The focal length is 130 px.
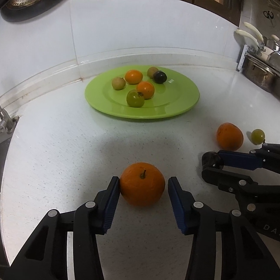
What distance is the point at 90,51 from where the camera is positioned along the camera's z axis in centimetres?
27.5

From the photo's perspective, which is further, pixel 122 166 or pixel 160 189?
pixel 122 166

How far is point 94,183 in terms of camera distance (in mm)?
131

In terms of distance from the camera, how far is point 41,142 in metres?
0.17

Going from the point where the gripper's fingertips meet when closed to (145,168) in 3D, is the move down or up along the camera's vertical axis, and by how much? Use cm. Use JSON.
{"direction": "up", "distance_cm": 1.8}

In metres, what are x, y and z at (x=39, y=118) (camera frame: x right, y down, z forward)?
(-0.202, -0.046, 0.208)

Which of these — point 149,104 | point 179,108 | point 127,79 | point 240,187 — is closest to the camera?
point 240,187

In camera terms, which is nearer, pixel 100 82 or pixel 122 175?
pixel 122 175

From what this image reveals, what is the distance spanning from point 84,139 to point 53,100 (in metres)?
0.17

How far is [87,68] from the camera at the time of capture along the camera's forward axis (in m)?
0.29

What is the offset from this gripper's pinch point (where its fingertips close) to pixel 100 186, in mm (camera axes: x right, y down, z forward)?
(-45, 8, 0)

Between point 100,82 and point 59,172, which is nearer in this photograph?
point 59,172

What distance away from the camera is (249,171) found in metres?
0.14

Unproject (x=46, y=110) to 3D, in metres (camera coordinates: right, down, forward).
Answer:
(-0.196, -0.064, 0.224)

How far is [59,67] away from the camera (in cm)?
26.3

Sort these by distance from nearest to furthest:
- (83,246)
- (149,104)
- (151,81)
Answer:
(83,246) → (149,104) → (151,81)

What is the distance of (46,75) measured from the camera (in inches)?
10.14

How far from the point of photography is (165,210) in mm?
113

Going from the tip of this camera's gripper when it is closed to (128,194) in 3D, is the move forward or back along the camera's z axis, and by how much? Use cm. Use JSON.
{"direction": "back", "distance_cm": 3.0}

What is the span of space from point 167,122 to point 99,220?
16.0 centimetres

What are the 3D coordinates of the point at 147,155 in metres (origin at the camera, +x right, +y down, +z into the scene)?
(0.009, 0.018, 0.155)

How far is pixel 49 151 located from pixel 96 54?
0.28 meters

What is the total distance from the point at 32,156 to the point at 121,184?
15.4cm

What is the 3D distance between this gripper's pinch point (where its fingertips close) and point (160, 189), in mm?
31

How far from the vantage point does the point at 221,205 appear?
11.1 centimetres

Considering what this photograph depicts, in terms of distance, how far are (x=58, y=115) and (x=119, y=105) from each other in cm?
11.9

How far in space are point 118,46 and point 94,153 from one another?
0.997 feet
